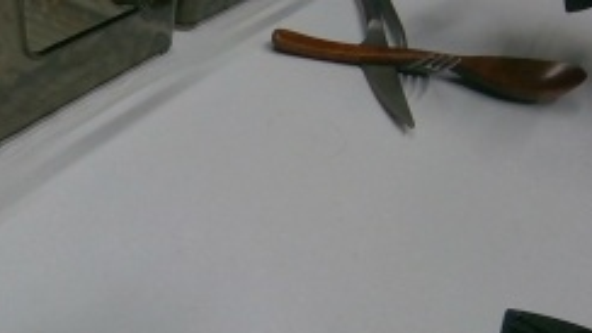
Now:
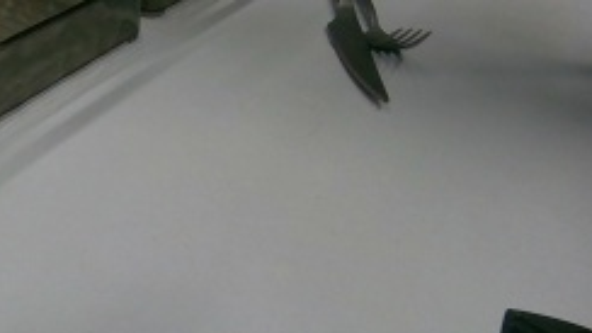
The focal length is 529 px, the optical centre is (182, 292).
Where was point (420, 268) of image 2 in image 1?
[441, 293]
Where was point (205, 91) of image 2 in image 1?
[233, 105]
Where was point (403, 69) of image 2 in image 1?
[431, 93]
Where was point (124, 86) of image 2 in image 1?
[155, 97]
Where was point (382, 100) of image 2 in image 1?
[407, 125]
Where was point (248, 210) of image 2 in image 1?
[273, 226]
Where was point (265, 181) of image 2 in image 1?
[290, 198]
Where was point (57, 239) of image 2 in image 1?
[84, 246]
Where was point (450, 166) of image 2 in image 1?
[474, 192]
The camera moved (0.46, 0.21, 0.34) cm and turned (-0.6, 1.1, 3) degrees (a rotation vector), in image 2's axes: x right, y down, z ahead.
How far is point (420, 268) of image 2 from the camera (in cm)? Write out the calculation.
Same point in image 1: (441, 293)
Lens distortion: small
Corrected for the turn = (441, 293) rotated by (0.6, -1.1, -3) degrees = (428, 274)
Shift in x = 428 − 420 = 8 px, too small to triangulate
Estimated depth ≈ 19.5 cm
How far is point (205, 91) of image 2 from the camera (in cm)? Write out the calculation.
Same point in image 1: (233, 105)
Lens distortion: small
Corrected for the turn = (233, 105) rotated by (0.6, -1.1, -3) degrees = (213, 97)
Shift in x = 213 − 205 = 8 px, too small to triangulate
Estimated depth ≈ 26.6 cm
